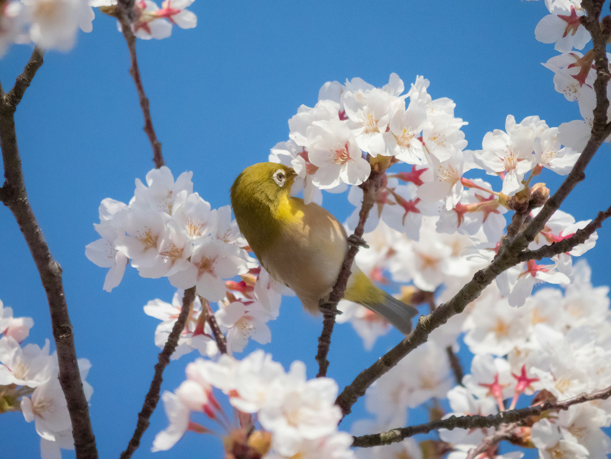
### Estimate depth: the japanese white-eye bird. Answer in centimeters.
31.9

### How far does the camera sit from pixel (x=424, y=128)? Answer in centimeters.
26.4

### Which one is deeper in the image, pixel (x=509, y=318) or pixel (x=358, y=129)?
pixel (x=509, y=318)

### Range to pixel (x=571, y=380)? Answer in centimeters.
28.7

### Tell me how far it is between the japanese white-eye bird near (x=302, y=243) and pixel (x=424, y=128). Answer in centimeters.
8.3

